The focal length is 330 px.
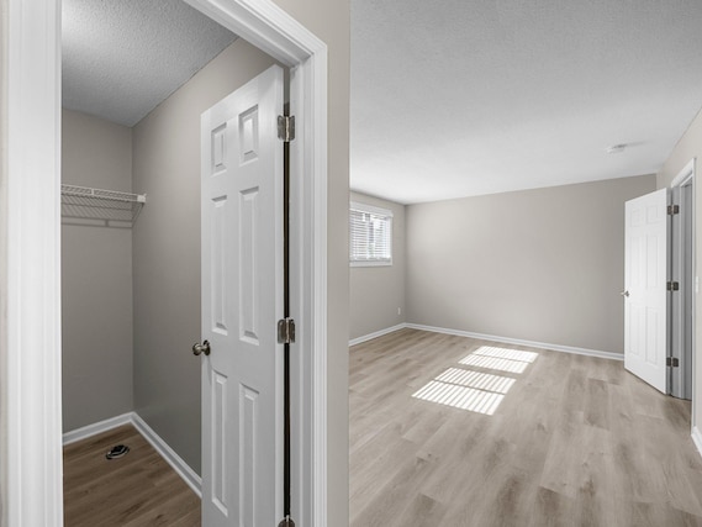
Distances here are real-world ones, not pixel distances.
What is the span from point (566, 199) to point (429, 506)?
4.54 meters

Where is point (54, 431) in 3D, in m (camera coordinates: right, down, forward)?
(-0.54, 0.31, 0.64)

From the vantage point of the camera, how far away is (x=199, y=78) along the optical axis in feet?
6.26

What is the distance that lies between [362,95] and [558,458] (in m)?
2.79

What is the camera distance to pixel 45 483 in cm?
62

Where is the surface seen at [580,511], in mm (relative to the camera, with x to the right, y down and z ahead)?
(1228, 1323, 1707)

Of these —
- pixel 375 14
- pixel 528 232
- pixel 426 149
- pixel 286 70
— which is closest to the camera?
pixel 286 70

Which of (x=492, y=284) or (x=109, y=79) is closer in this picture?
(x=109, y=79)

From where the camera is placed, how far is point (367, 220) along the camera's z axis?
5.47 m

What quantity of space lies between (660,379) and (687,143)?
2232 mm

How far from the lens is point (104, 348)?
2.62 meters

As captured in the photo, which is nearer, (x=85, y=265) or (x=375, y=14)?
(x=375, y=14)

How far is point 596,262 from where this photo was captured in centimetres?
444

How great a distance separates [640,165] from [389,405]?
3953 millimetres

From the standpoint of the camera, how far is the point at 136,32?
1.63 m

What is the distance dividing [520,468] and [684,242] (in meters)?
2.68

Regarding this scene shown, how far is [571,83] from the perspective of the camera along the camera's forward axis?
6.61ft

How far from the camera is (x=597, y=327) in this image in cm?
442

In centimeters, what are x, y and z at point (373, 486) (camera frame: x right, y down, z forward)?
(14, 133, 196)

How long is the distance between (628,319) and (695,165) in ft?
6.88

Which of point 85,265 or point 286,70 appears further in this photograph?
point 85,265

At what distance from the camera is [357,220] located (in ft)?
17.2

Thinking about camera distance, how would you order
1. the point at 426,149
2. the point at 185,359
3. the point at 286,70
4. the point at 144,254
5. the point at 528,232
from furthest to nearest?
the point at 528,232 → the point at 426,149 → the point at 144,254 → the point at 185,359 → the point at 286,70
